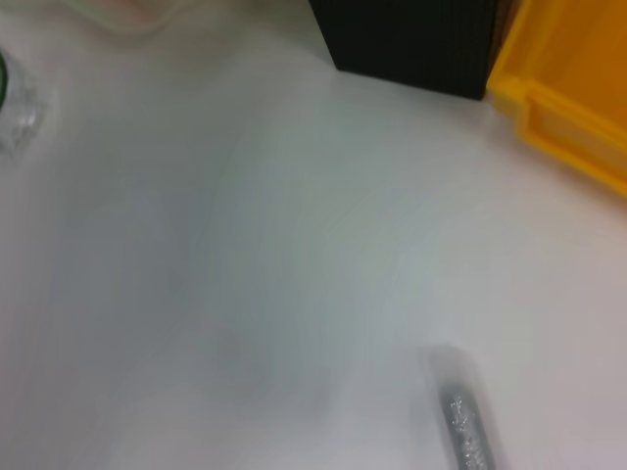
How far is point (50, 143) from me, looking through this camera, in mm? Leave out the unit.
312
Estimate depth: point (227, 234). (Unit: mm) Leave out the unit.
285
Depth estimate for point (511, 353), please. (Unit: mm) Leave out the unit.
252
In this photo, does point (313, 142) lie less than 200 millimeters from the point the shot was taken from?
No.
